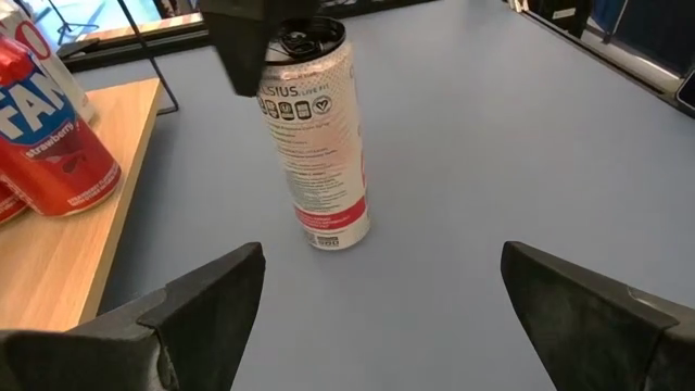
**Question:** What's the range from the camera to the spot at pixel x=136, y=131? I need it in centimeters.
**Answer:** 36.3

**Question:** Tell me the distance from the viewpoint to the spot at pixel x=235, y=199. I need it in centimeters.
**Answer:** 35.4

**Question:** Depth reading at the spot at pixel x=2, y=185? I need it in centimeters.
**Answer:** 26.6

**Question:** the camera and the spot at pixel x=171, y=244 less than 47cm apart?
**Answer:** yes

**Question:** So which is further, the spot at pixel x=176, y=167 or the spot at pixel x=639, y=173?
**Answer:** spot at pixel x=176, y=167

**Question:** Tell me how far into the scene the spot at pixel x=19, y=169 sits, measured from the camera. I need it in centimeters.
**Answer:** 23.2

